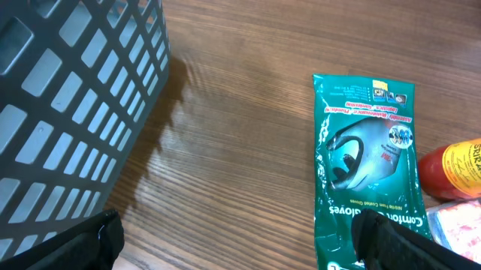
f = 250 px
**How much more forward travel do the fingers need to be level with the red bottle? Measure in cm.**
15.1 centimetres.

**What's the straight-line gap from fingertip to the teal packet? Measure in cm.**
25.4 centimetres.

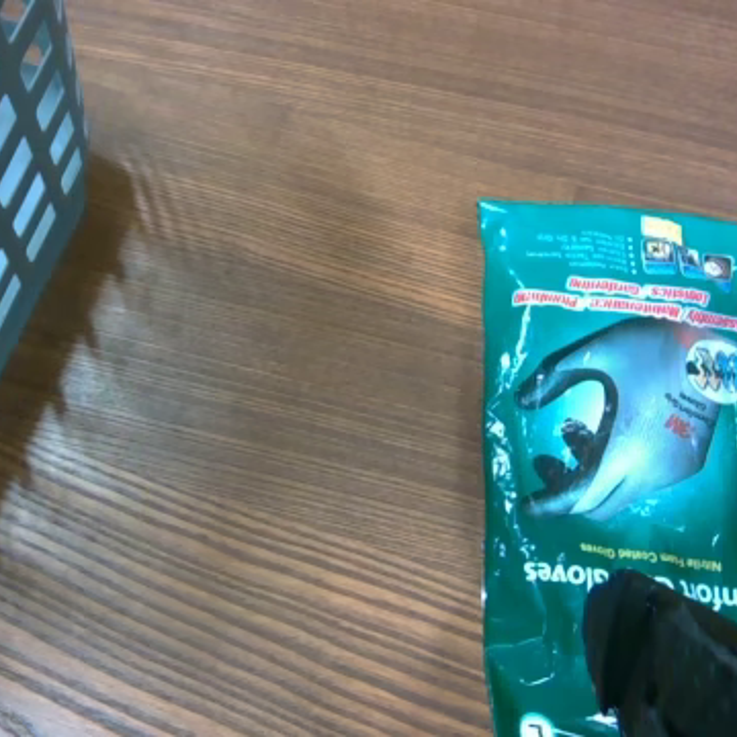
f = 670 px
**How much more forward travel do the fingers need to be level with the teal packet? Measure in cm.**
18.5 centimetres.

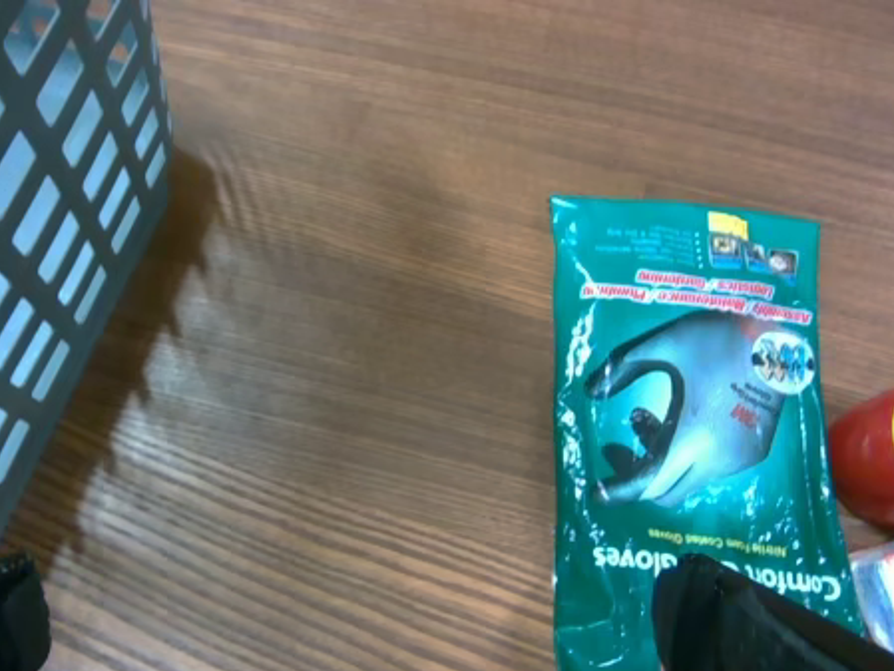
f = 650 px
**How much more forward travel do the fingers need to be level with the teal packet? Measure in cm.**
18.9 centimetres.

